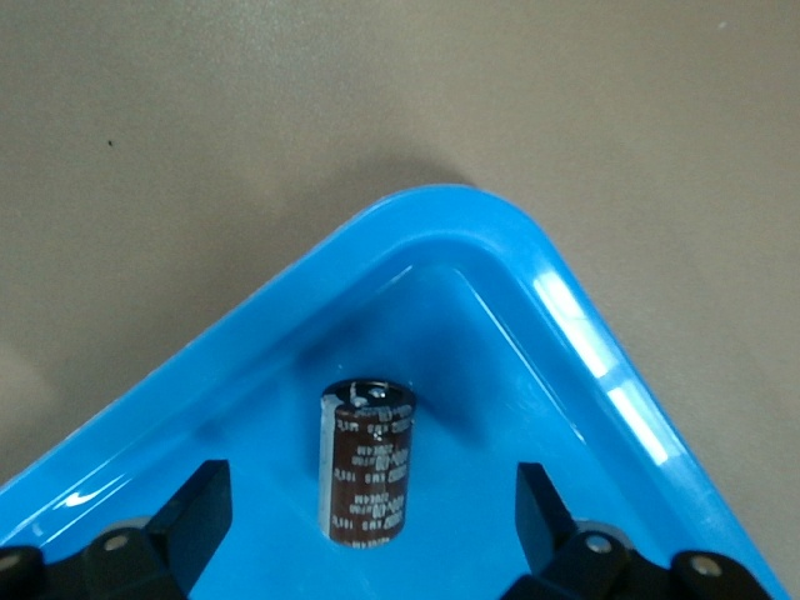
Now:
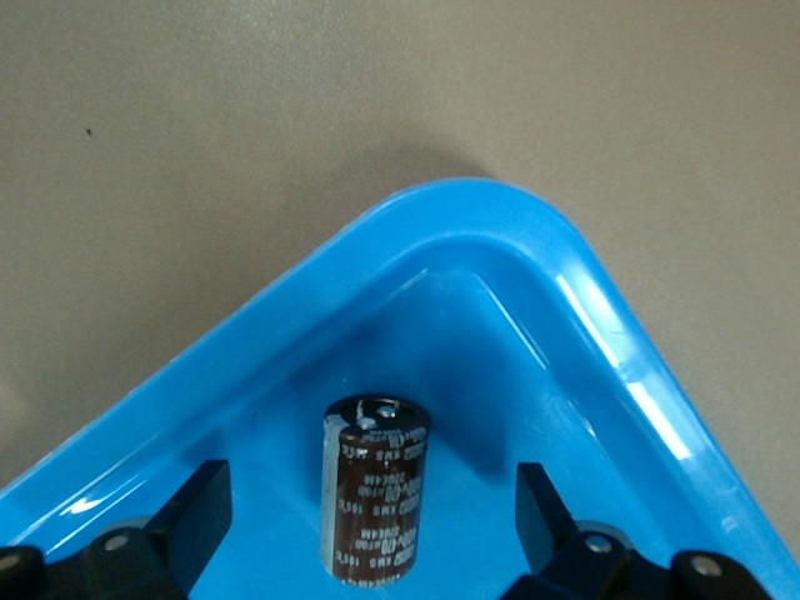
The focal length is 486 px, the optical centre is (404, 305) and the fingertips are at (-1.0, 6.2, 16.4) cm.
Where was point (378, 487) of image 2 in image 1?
[369, 457]
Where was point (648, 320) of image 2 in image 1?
[611, 310]
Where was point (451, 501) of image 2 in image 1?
[437, 474]
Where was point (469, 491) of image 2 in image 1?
[453, 464]
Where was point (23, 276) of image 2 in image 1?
[49, 273]
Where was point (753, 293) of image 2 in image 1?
[704, 285]
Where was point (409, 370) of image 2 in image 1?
[398, 356]
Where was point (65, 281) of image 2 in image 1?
[87, 277]
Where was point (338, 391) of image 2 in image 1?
[333, 376]
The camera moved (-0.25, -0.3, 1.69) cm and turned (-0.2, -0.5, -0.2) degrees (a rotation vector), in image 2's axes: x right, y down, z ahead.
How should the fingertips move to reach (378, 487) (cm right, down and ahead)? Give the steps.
Same point in image 1: (369, 457)
Lens distortion: small
With the camera's turn undone = (369, 457) rotated by (0.2, 0.5, 0.2) degrees = (373, 455)
Shift in y = 455 - 487 = -32 px
Pixels from centre = 455 - 305 = 150 px
Depth = (focal length · move down - pixels from centre · move ahead) / shift = (486 · (-0.3) - 150 · 1.69) / (-32) = (-145.8 - 253.5) / (-32) = -399.3 / (-32) = 12.5 cm
Right of the camera = (x - centre x) · depth / focal length = (378 - 404) · 12.5 / 486 = -0.7 cm
Down from the camera = (y - centre y) · depth / focal length = (487 - 305) · 12.5 / 486 = 4.7 cm
Offset = (right, down, depth) - fingertips = (-0.7, 4.7, 12.5) - (-1.0, 6.2, 16.4) = (0.3, -1.5, -3.9) cm
Is that point where the fingertips would close? no
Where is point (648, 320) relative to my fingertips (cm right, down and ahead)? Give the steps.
Same point in image 1: (611, 310)
Lens distortion: small
With the camera's turn undone = (611, 310) rotated by (0.2, 0.5, 0.2) degrees = (616, 309)
Shift in x = 616 - 648 = -32 px
Pixels from centre = 616 - 404 = 212 px
Depth = (focal length · move right - pixels from centre · move ahead) / shift = (486 · (-0.25) - 212 · 1.69) / (-32) = (-121.5 - 358.28) / (-32) = -479.78 / (-32) = 15.0 cm
Right of the camera = (x - centre x) · depth / focal length = (648 - 404) · 15.0 / 486 = 7.5 cm
Down from the camera = (y - centre y) · depth / focal length = (320 - 305) · 15.0 / 486 = 0.5 cm
Offset = (right, down, depth) - fingertips = (7.5, 0.5, 15.0) - (-1.0, 6.2, 16.4) = (8.5, -5.7, -1.4) cm
Is that point where the fingertips would close? no
